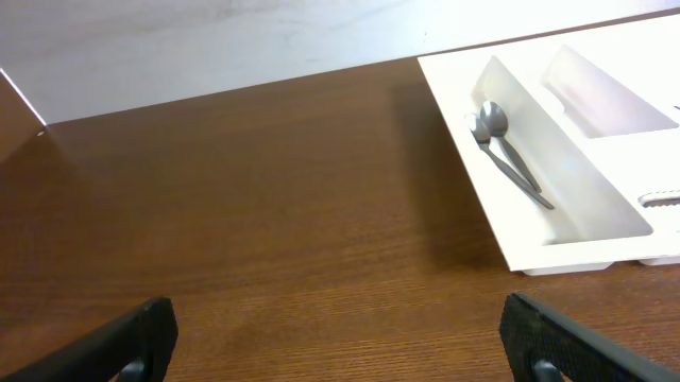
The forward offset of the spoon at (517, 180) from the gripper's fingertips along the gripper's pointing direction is 222 millimetres.
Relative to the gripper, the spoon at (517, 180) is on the right.
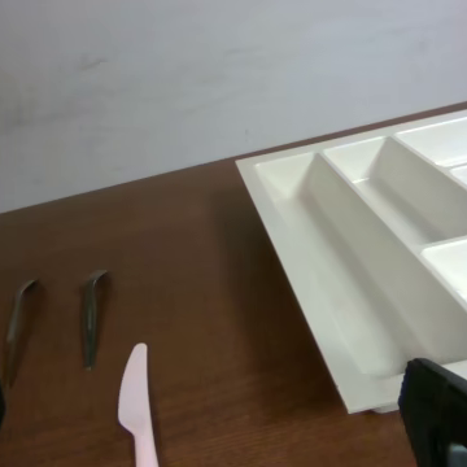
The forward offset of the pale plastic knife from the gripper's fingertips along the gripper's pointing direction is 138 millimetres.
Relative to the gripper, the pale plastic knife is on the left.
